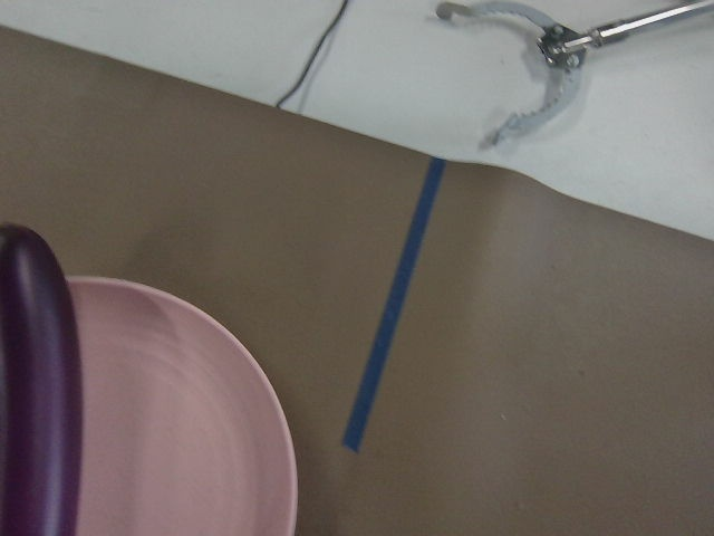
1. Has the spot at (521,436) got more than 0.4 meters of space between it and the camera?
No
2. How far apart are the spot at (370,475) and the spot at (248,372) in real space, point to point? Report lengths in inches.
3.5
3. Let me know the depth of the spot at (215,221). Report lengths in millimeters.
315
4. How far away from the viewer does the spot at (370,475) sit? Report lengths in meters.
0.282
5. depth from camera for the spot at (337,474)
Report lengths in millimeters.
280
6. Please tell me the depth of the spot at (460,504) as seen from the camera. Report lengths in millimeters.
283
